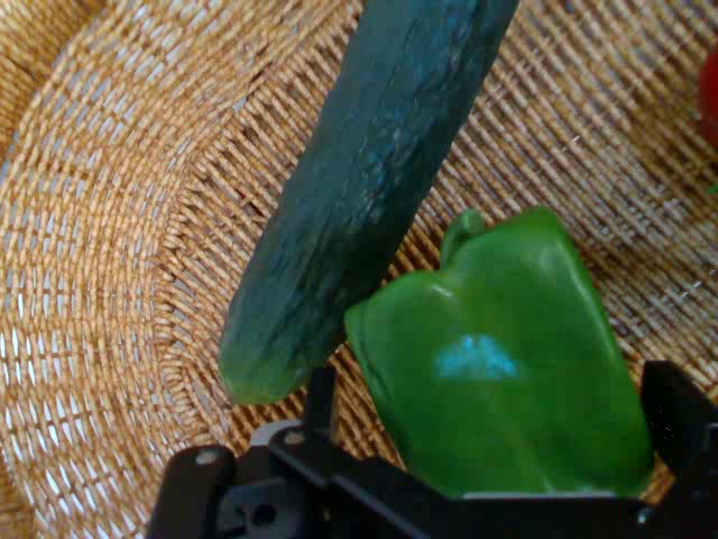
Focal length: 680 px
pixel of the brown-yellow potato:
Not in this picture
farther from viewpoint the spot at pixel (537,319) vs the spot at pixel (697,207):
The spot at pixel (697,207)
closest to lens, the spot at pixel (60,266) or the green pepper at pixel (505,358):
The green pepper at pixel (505,358)
pixel of the dark cucumber:
(359,191)
